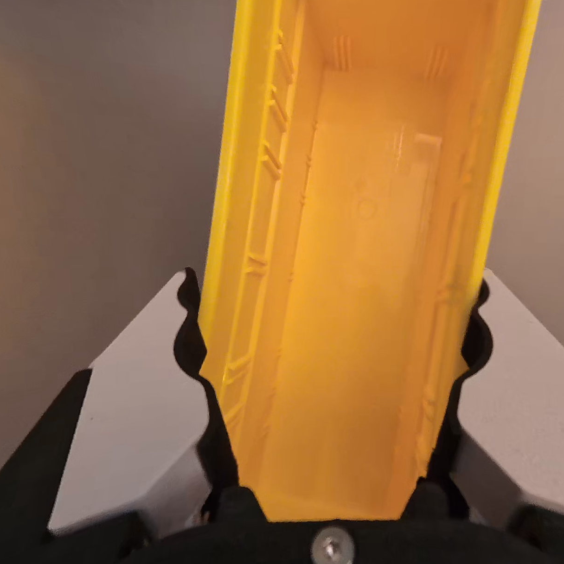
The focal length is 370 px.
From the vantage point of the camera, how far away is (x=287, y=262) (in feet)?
0.678

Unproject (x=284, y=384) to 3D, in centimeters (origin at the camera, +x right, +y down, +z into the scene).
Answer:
(0.4, 6.1, 22.2)

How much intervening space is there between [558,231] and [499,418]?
22.0 cm

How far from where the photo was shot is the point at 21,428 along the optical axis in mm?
325

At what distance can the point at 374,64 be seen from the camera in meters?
0.203

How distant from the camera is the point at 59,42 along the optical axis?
0.304m

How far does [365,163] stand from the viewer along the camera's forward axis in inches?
8.23

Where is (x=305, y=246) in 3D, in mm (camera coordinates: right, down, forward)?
(17, -20, 218)

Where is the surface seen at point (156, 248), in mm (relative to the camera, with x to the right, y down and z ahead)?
(-87, -24, 293)

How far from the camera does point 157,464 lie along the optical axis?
6.8 cm

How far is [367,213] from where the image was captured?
0.209m

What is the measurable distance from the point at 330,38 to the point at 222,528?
21.7cm

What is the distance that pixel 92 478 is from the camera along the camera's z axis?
2.67 inches

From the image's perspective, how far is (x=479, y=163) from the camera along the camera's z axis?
0.409 ft
